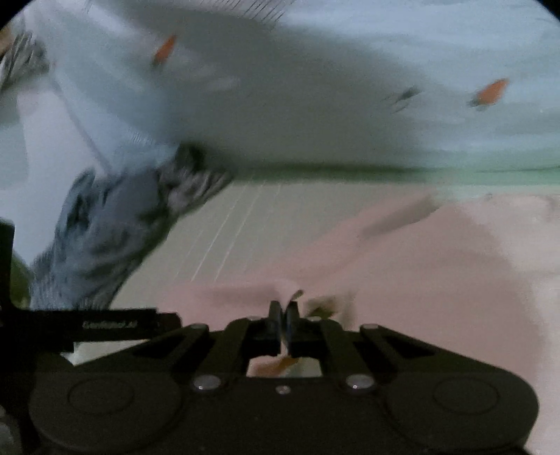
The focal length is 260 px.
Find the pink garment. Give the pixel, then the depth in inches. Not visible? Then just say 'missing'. (403, 266), 11 inches
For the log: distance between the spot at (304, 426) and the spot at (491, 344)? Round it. approx. 9 inches
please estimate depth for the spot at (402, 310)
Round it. approx. 9 inches
